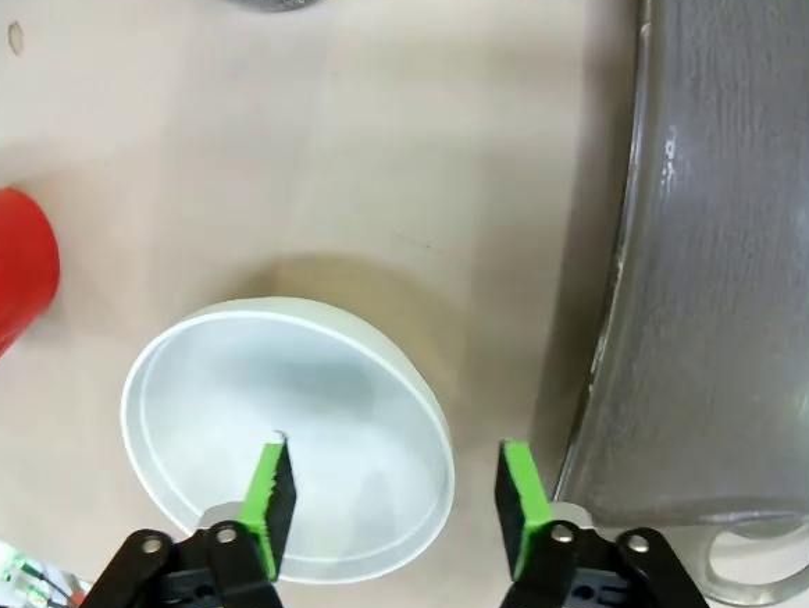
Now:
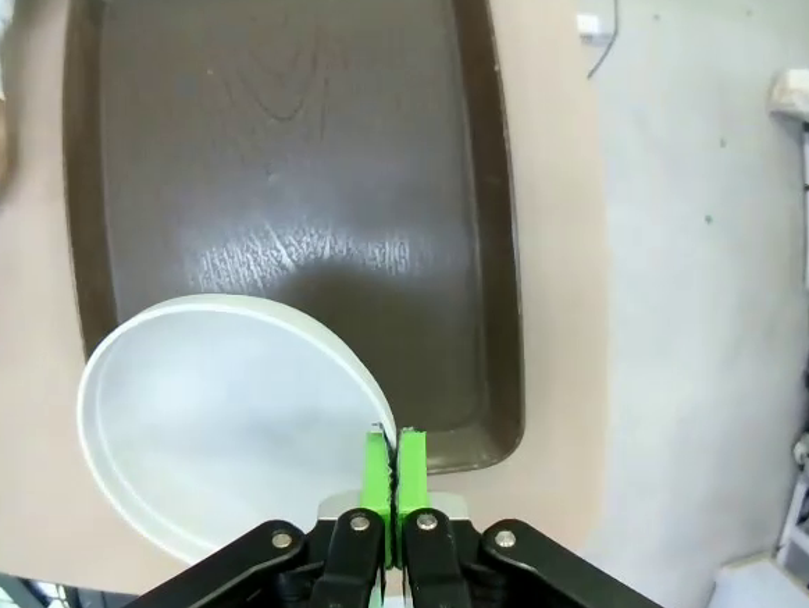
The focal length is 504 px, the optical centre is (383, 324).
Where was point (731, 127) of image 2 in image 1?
out of view
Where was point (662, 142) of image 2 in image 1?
out of view
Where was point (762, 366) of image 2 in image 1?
out of view
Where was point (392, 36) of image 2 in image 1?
out of view
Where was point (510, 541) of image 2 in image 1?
on the gripper
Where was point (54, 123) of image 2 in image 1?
out of view
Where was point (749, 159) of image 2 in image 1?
out of view
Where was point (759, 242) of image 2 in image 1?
out of view
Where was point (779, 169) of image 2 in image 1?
out of view
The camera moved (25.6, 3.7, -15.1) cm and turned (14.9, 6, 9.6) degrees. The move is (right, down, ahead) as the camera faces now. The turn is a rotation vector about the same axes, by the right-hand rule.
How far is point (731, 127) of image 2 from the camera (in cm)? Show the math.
In image 1: out of view, so can't triangulate
Estimated depth ~ 122.9 cm
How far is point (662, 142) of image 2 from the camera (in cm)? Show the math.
In image 1: out of view, so can't triangulate
Estimated depth ~ 123.8 cm
